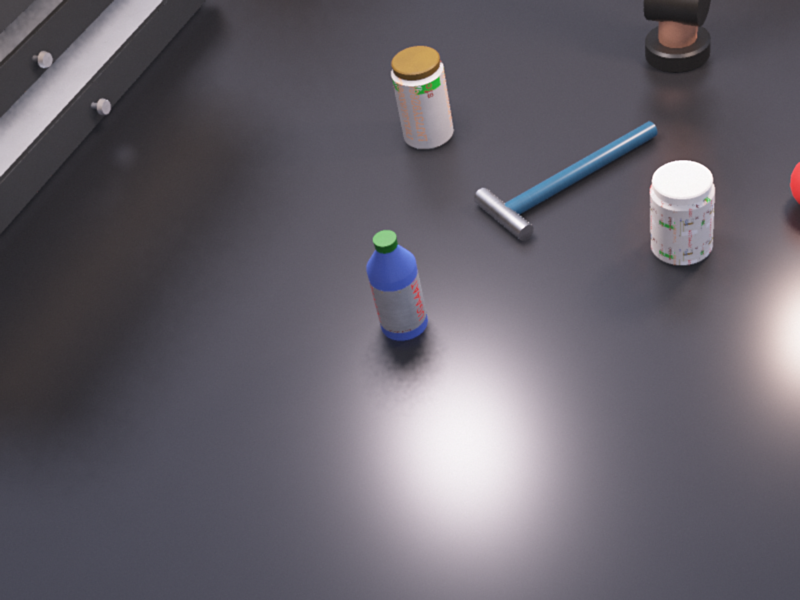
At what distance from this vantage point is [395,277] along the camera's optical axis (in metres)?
1.487

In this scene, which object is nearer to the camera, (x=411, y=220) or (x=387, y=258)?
(x=387, y=258)

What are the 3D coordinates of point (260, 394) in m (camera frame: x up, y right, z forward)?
(-0.125, -0.185, 1.539)

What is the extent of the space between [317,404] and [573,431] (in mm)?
334

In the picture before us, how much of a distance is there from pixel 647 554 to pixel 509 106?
0.858 meters

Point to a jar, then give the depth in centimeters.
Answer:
[682, 213], 150.6 centimeters

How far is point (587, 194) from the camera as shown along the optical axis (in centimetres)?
171.1

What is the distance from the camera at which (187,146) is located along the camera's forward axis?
6.427 feet

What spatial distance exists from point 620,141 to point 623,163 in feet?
0.109

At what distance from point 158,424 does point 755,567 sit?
2.509 feet

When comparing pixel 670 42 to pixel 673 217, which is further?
pixel 670 42

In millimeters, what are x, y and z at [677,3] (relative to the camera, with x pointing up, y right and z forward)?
(460, 430, 1803)

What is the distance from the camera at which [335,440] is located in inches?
57.64

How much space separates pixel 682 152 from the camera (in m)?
1.742

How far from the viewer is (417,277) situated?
151.7cm

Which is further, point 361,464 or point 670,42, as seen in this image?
point 670,42

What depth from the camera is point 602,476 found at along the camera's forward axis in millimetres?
1361

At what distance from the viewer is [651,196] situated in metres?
1.532
